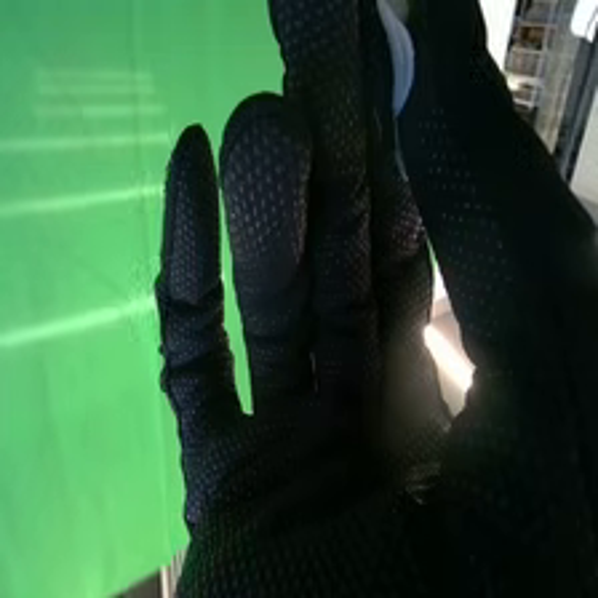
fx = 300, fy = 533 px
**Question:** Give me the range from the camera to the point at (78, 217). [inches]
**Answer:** 25.4

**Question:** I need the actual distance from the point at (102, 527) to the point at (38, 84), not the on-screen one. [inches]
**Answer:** 26.4

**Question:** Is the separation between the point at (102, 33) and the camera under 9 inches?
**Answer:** nope

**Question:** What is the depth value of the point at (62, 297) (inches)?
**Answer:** 26.4

